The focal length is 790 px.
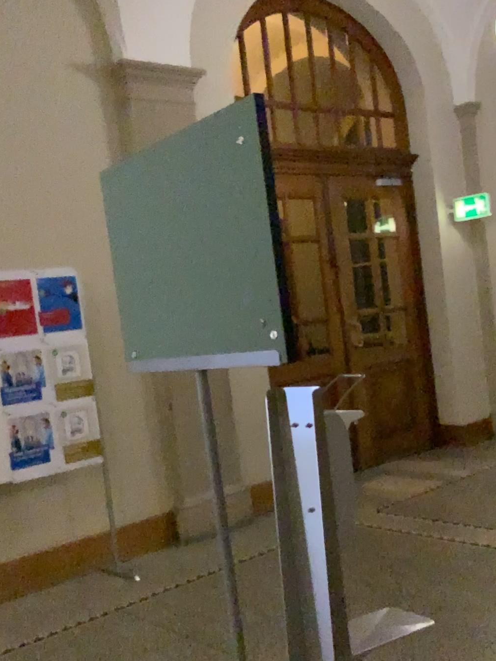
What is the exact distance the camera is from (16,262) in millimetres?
4877

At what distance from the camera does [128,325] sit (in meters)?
1.56

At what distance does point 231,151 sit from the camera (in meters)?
1.23

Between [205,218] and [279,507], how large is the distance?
641mm

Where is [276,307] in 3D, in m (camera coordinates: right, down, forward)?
(0.04, -0.03, 1.20)

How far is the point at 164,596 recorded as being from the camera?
4329 mm

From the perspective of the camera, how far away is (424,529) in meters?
4.93

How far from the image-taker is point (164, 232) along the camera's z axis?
4.62 feet

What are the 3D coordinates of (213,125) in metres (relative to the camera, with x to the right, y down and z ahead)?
(-0.06, -0.33, 1.29)

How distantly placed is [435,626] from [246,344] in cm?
275

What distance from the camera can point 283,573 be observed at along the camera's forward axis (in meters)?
1.61

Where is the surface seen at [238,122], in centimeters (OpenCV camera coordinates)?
(-1, -32, 123)

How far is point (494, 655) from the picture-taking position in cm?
320

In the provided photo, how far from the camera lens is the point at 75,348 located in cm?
488
